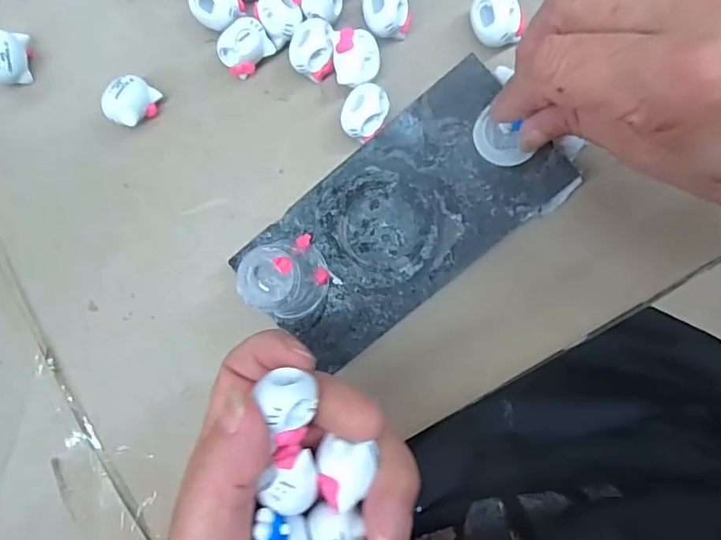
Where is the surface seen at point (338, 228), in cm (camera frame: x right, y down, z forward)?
(-1.0, -1.9, 24.4)

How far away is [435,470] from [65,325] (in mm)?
207

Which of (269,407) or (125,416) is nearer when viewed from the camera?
(269,407)

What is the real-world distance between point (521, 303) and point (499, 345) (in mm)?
23

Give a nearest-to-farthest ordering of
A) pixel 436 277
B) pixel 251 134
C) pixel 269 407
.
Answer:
pixel 269 407 → pixel 436 277 → pixel 251 134

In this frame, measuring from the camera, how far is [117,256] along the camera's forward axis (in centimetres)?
26.4

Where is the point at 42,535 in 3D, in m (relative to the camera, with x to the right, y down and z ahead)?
(-0.168, 0.140, 0.266)

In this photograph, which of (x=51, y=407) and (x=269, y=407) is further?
(x=51, y=407)

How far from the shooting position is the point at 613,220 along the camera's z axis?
25.5 cm

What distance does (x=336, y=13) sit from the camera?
10.12 inches

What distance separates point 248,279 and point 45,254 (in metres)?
0.133

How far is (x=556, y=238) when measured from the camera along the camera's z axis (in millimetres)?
257

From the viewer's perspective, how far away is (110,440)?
263mm

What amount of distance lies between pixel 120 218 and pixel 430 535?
8.84 inches

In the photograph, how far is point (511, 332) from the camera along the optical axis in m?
0.260

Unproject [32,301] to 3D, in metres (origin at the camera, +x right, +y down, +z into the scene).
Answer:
(-0.174, 0.017, 0.268)

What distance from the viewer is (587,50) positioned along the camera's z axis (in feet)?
0.551

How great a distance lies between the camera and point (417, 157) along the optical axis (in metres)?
0.243

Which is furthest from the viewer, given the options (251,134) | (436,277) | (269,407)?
(251,134)

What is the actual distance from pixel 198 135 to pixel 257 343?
131 mm

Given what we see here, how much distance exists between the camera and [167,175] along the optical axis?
0.267m

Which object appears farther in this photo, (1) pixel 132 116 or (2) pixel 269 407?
(1) pixel 132 116

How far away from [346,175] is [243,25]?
0.289 feet
